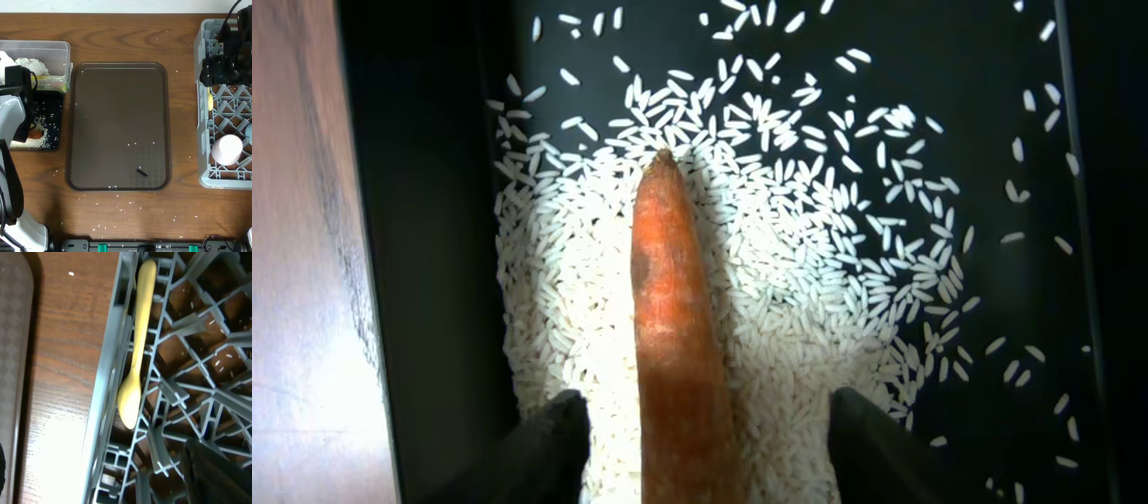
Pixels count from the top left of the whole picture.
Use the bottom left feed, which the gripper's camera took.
From where the picture was taken, the yellow spoon at [136, 343] is about 22 cm away.
In this image, the depth of pixel [159, 320] is roughly 23 cm.
Seen from the camera, pixel [141, 314] lies at a depth of 22 cm.
